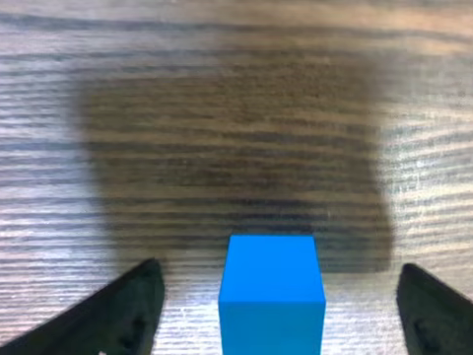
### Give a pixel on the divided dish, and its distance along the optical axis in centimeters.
There isn't a divided dish in this view.

